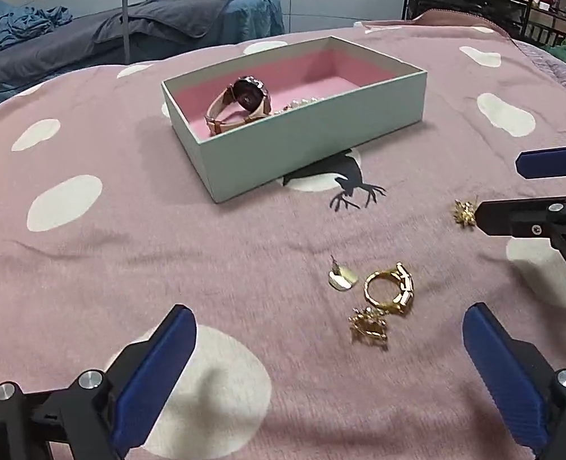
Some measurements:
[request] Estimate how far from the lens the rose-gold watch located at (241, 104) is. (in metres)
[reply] 0.321
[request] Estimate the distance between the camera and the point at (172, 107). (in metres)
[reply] 0.261
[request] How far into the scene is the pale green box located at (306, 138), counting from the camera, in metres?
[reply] 0.236
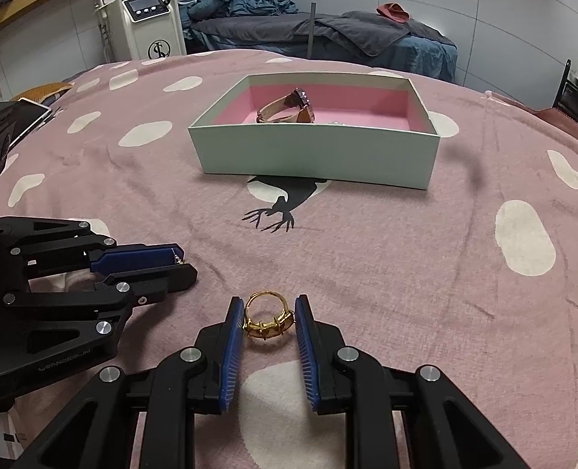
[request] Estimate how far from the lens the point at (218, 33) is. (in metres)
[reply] 1.243
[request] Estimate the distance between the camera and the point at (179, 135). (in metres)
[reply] 0.276
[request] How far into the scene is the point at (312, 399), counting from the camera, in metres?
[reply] 0.069
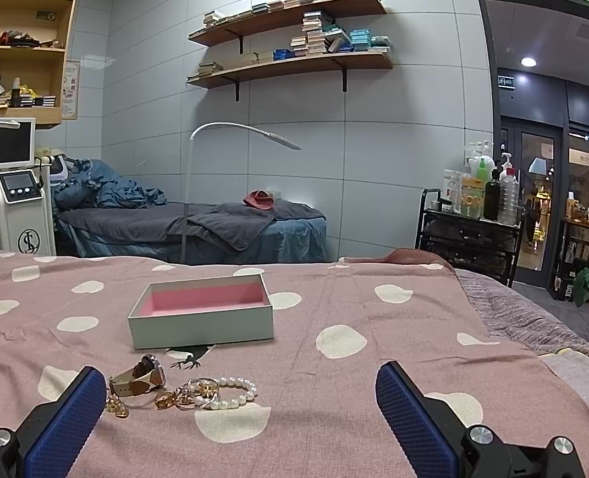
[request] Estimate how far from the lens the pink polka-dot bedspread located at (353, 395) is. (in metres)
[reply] 0.306
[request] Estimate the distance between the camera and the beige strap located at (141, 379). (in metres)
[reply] 0.290
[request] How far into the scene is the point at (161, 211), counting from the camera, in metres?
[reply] 1.757
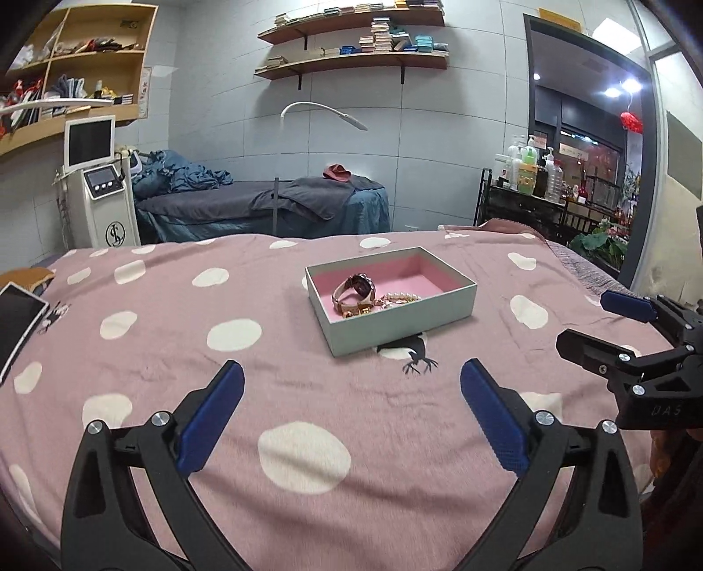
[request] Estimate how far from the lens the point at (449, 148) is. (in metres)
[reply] 1.287
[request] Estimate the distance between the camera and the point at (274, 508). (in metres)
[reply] 0.128
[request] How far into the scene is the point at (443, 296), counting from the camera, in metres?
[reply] 0.307
